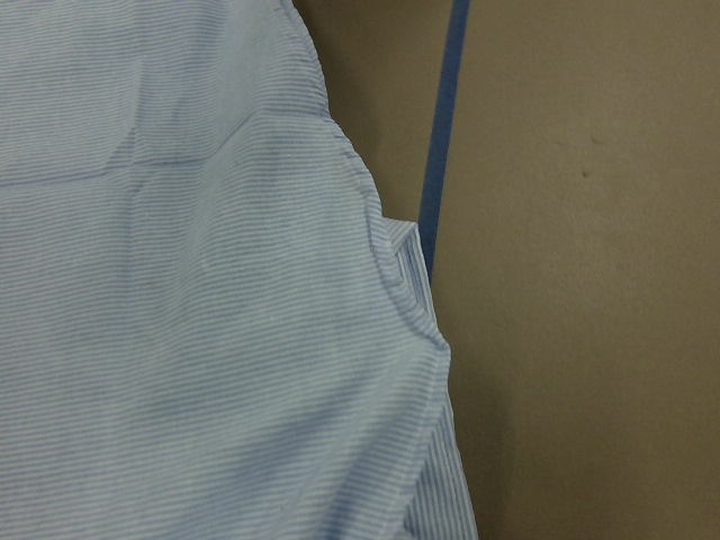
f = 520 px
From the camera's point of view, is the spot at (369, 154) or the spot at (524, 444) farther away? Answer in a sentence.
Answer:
The spot at (369, 154) lies farther out.
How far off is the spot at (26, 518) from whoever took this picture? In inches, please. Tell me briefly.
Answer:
Maybe 8.2 in.
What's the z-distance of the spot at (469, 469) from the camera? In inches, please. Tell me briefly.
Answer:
About 8.3 in from the camera.
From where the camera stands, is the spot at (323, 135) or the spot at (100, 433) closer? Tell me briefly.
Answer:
The spot at (100, 433).
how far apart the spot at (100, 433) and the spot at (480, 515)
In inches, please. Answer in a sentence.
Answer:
My estimate is 6.3 in.
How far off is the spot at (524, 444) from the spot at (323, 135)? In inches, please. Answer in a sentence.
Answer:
My estimate is 6.7 in.
